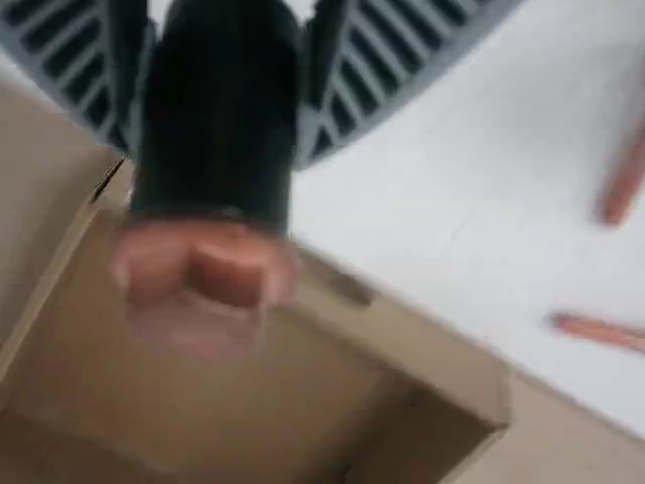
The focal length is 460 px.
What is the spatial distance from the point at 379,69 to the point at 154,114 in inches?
2.16

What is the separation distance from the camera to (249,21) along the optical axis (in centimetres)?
11.6

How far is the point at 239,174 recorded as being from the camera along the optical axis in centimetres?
10.1

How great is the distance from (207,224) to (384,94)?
5.1 centimetres

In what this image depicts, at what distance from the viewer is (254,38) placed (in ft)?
0.378

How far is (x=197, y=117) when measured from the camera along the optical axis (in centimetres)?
10.5

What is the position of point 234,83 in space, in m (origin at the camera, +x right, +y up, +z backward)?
(-0.019, 0.036, -0.108)

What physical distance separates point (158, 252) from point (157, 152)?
1.05 inches

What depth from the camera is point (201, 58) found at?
11.0cm

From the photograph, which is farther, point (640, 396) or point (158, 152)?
point (640, 396)

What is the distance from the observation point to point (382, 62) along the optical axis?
4.00 inches

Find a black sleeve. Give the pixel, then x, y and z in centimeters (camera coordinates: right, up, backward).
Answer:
[217, 111], at (-2.3, 2.8, -10.5)

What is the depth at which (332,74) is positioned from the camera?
0.341ft

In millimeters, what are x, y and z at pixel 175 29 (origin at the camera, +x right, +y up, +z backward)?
(-36, 52, -117)

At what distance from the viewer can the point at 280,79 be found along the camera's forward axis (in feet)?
0.378

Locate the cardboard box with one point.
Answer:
[422,343]

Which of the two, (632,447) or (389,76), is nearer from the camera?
(389,76)

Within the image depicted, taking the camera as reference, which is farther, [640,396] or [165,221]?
[640,396]
